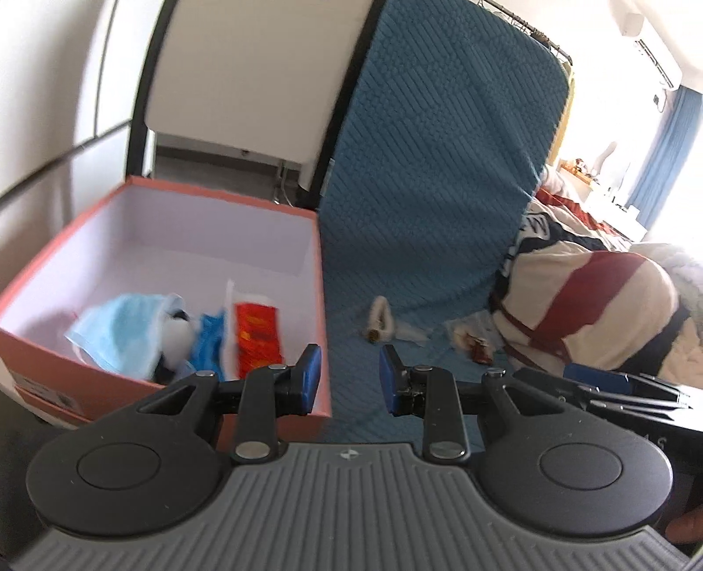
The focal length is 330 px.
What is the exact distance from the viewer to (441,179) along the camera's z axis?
489 mm

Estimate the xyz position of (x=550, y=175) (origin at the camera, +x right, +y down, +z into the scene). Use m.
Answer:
(0.520, -0.264, 0.719)

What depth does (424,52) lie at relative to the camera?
1.281ft

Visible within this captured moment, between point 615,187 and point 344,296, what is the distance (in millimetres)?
3091

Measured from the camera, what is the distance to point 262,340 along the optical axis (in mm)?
354

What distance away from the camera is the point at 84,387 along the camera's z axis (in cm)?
18.3

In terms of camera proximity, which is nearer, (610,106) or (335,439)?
(335,439)

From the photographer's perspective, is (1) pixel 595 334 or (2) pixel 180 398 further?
(1) pixel 595 334

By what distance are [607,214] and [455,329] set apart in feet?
8.284

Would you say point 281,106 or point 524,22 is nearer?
point 281,106

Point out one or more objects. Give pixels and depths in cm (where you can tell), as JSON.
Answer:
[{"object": "pink box", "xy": [318, 274], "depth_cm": 35.8}, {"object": "blue packet", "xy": [211, 338], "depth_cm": 31.2}, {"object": "white looped cord", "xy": [379, 319]}, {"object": "light blue face mask", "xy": [119, 330], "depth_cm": 26.3}, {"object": "red packet", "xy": [257, 334], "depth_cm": 35.4}, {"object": "blue quilted cloth", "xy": [431, 211], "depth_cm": 51.3}]

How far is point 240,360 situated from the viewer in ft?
1.075

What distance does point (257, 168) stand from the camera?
200.3 centimetres

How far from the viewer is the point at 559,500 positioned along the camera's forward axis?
0.130 ft

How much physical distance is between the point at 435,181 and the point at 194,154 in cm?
193.6

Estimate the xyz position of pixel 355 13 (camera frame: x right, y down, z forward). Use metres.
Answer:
(0.007, -0.378, 0.364)

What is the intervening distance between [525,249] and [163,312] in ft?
1.849

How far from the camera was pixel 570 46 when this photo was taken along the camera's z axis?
61.21 inches
